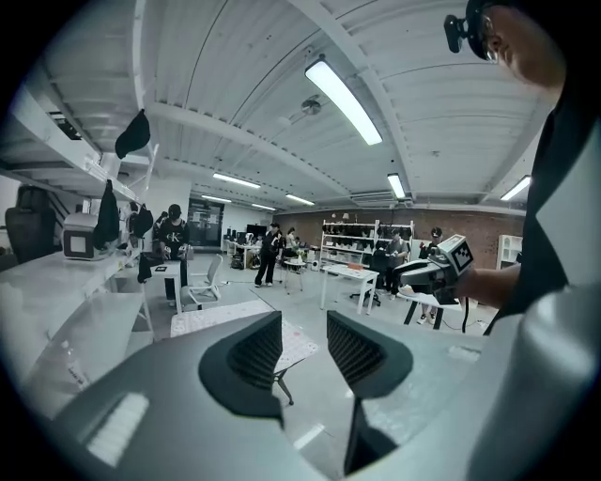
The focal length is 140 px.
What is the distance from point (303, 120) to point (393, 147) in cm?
174.7

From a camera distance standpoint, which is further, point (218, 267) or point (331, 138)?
point (331, 138)

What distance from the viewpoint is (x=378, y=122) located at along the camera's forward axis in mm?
1704

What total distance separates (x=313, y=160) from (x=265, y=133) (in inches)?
51.58

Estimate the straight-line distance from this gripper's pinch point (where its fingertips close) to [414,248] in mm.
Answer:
4893

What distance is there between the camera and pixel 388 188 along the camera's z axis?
399.1cm

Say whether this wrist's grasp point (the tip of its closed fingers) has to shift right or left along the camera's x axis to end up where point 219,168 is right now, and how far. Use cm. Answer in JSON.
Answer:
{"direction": "left", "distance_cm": 267.6}

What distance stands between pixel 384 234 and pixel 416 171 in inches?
88.21

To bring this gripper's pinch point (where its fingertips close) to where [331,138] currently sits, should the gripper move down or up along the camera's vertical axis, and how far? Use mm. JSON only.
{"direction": "up", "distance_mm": 1984}

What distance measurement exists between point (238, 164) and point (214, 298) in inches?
142.87

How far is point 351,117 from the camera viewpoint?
1483 mm

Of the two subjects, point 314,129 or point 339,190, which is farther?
point 339,190

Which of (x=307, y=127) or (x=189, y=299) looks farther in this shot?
(x=307, y=127)

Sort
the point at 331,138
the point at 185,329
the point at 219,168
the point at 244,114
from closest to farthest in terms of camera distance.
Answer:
the point at 185,329
the point at 244,114
the point at 331,138
the point at 219,168

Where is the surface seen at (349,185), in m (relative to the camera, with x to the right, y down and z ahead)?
(1.487, -1.838, 4.394)

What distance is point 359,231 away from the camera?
5119mm

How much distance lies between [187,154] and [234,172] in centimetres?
155.5

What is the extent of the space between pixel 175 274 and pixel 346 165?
3.919 m

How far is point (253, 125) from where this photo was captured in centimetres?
206.4

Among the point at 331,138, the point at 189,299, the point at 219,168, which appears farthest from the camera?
the point at 219,168

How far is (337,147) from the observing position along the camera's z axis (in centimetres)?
255.8

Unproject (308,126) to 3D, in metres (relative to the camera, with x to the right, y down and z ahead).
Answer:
(0.070, -1.978, 2.061)

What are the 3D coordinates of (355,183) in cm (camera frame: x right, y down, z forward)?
(160.6, -182.6, 418.4)

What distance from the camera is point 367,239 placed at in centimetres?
483.6

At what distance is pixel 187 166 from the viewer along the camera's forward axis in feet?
11.081

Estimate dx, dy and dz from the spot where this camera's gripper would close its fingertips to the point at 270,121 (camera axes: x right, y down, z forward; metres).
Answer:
(-0.578, -2.098, 1.871)

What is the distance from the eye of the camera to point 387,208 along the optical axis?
15.086ft
